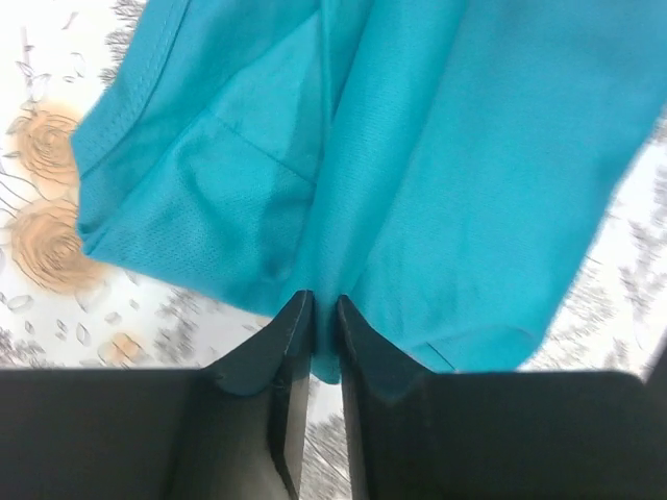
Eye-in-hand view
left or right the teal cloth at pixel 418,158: right
